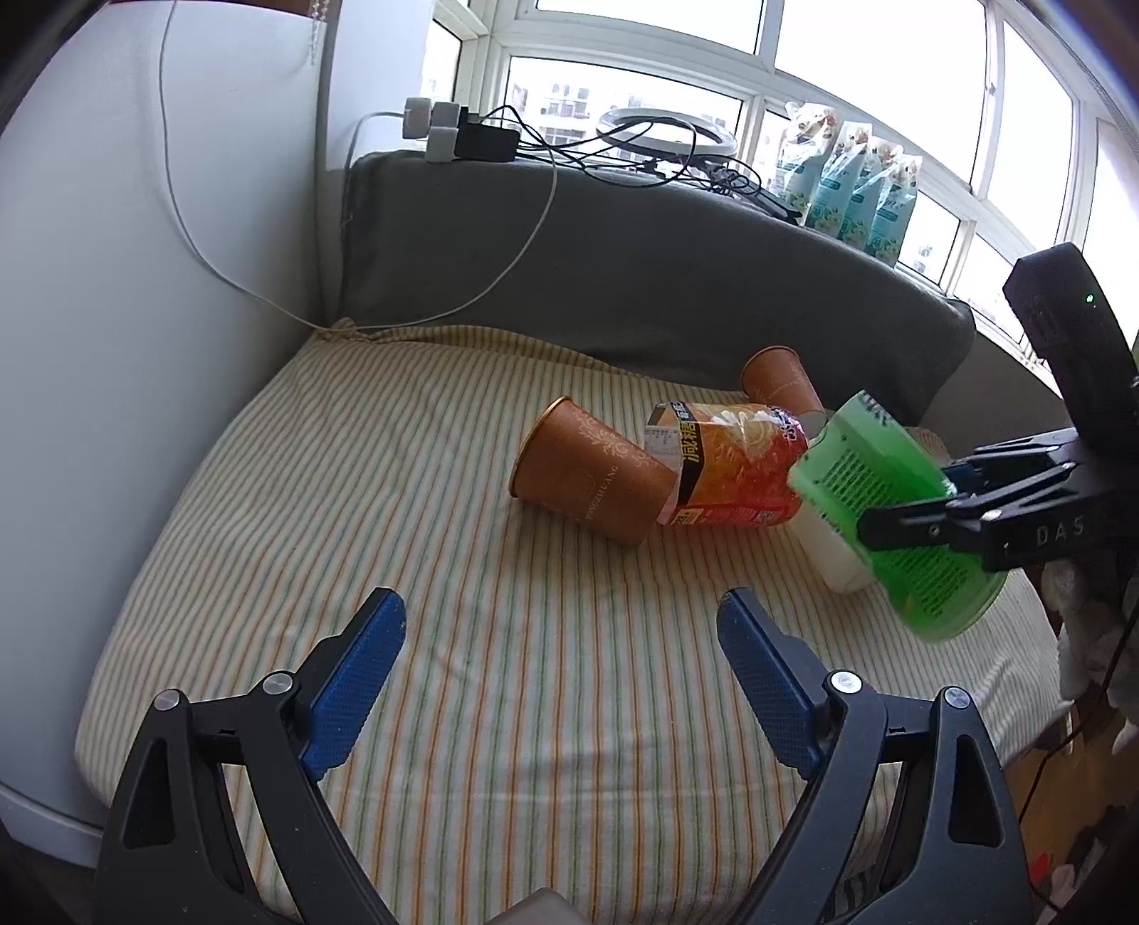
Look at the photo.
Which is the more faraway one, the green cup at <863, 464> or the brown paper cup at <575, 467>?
The brown paper cup, I'd say.
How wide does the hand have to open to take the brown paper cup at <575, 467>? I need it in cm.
5.5 cm or so.
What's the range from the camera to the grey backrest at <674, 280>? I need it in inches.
Somewhere near 16.4 in.
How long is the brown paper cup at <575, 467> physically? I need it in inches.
That's around 3.3 in.
